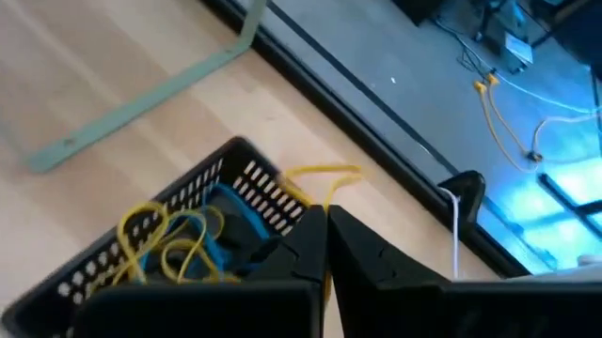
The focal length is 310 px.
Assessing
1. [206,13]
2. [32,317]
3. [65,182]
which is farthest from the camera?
[206,13]

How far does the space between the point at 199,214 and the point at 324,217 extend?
14.3 cm

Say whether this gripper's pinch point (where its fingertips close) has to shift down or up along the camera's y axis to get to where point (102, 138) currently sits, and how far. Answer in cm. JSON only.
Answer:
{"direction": "up", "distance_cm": 4.1}

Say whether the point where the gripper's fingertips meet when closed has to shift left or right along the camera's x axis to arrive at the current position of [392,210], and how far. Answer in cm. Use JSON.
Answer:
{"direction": "right", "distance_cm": 8.9}

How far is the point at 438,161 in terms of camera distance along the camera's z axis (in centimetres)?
177.6

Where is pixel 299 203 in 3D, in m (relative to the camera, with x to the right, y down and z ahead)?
(0.000, 0.027, 0.228)

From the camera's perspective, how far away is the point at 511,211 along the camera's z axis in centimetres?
190.1

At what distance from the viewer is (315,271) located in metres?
0.061

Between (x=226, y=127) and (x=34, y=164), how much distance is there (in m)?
0.141

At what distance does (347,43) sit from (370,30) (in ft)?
1.003

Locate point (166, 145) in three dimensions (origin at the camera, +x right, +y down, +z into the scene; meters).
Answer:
(-0.110, -0.018, 0.252)

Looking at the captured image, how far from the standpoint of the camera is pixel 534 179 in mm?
2168

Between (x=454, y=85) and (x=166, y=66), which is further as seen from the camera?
(x=454, y=85)

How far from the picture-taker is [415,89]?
6.495 feet

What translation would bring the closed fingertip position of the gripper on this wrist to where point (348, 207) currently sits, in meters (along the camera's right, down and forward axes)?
(0.038, 0.022, 0.194)

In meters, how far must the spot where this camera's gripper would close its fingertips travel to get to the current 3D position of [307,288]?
0.075

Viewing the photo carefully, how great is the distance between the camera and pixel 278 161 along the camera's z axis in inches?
11.49

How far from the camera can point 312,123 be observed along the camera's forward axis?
331 mm

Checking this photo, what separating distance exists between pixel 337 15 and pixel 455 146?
44.26 inches

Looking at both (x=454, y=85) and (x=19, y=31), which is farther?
(x=454, y=85)

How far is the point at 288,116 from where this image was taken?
0.321m

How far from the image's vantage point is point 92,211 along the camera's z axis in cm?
20.9

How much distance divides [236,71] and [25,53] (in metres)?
0.168

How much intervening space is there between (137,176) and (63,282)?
0.320ft

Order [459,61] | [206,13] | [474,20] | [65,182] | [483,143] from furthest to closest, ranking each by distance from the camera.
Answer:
[474,20]
[459,61]
[483,143]
[206,13]
[65,182]

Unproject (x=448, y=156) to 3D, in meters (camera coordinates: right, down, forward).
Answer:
(0.887, -0.066, 1.821)

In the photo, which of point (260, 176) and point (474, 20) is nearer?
point (260, 176)
